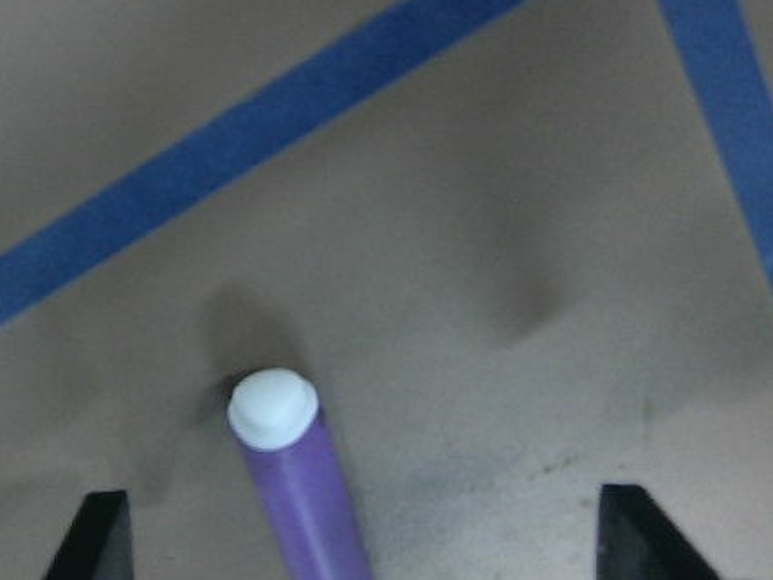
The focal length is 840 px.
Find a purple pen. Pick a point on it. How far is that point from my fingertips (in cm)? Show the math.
Where the fingertips would meet: pixel (359, 511), depth ≈ 16.0 cm
Purple pen: pixel (276, 416), depth ≈ 13.5 cm
Ahead = object depth - fingertip depth = 13.5 - 16.0 = -2.5 cm
Right of the fingertips ≈ -1.5 cm
Down from the fingertips ≈ -2.4 cm
Total distance = √(ahead² + right² + down²) = √((-2.5)² + (-1.5)² + (-2.4)²) = 3.8 cm
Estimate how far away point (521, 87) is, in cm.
12.2
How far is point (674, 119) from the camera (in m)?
0.128
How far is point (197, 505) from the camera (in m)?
0.161
